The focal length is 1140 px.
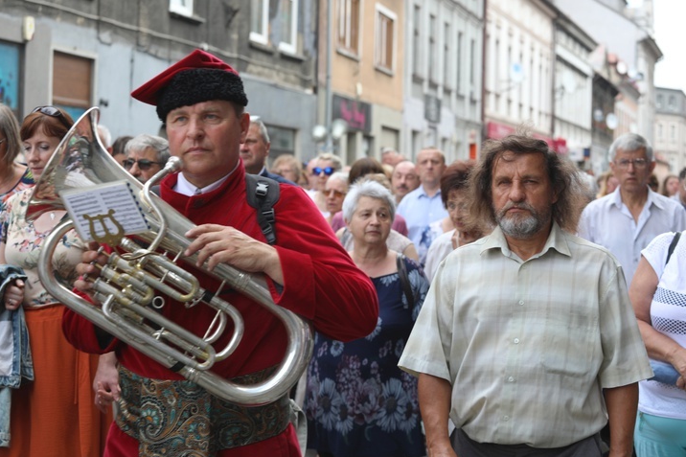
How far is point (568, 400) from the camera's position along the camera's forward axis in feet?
13.0

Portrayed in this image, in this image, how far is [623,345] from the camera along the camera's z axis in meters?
4.05

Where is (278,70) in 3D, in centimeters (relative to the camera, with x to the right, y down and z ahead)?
(-126, -309, 2228)

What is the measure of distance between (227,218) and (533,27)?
4820 cm

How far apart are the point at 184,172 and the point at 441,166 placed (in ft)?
24.0

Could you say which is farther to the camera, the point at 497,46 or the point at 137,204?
the point at 497,46

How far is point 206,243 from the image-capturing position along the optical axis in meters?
3.41

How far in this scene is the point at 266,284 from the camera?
3.53 meters

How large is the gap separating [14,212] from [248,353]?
2.22 m

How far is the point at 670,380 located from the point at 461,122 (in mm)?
32886

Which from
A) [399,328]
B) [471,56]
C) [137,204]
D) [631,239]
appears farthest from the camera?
[471,56]

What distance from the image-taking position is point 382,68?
2827 centimetres

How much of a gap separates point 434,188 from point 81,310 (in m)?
7.51

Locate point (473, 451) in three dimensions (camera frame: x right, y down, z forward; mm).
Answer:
(472, 805, 4121)

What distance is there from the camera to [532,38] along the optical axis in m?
50.1

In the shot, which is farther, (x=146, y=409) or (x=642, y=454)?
(x=642, y=454)

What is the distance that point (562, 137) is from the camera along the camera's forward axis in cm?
5832

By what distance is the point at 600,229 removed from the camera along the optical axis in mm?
8200

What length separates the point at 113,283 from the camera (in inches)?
139

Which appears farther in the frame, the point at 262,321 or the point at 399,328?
the point at 399,328

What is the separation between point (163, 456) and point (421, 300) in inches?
110

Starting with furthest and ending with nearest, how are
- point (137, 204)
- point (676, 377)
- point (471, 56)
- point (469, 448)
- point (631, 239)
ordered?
point (471, 56), point (631, 239), point (676, 377), point (469, 448), point (137, 204)

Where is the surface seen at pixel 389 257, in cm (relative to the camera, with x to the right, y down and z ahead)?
(26, 16, 649)
